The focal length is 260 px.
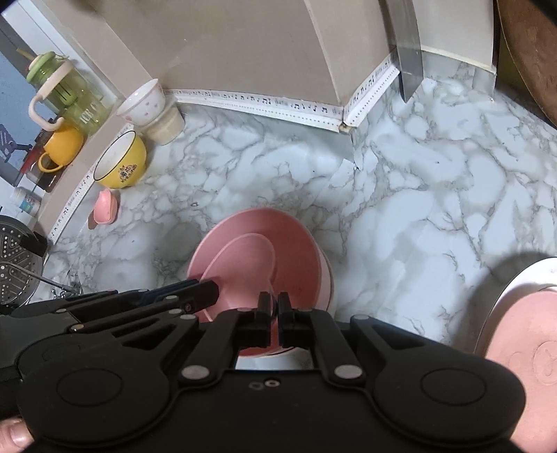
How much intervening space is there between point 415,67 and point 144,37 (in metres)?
0.46

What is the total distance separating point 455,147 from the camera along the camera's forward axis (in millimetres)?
252

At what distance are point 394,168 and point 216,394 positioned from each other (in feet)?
0.97

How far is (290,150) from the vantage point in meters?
0.35

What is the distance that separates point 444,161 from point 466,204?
63mm

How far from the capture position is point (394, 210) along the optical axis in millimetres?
253

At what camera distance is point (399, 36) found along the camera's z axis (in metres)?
0.23

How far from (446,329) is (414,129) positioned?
0.821ft

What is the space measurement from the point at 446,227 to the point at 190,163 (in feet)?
1.31

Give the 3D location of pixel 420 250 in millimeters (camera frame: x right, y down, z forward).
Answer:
(145, 14, 224)

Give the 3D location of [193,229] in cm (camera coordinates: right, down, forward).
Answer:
(-11.0, -1.0, 34.9)

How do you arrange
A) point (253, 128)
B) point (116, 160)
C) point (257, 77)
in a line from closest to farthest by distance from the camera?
point (257, 77) → point (253, 128) → point (116, 160)

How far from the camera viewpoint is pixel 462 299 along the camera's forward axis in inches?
7.39

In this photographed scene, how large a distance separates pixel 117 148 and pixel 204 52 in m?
0.32

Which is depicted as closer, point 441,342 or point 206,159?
point 441,342

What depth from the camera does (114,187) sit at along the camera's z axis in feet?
1.46

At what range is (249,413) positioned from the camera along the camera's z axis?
0.04 m

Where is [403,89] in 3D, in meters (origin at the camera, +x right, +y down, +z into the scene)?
(0.188, -0.211, 0.292)

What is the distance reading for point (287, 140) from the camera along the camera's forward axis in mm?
350

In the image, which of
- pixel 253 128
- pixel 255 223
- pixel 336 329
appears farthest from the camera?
pixel 253 128

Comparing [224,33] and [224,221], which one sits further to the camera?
[224,33]

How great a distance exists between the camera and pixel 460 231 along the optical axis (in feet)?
0.70

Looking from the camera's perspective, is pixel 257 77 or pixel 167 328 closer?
pixel 167 328
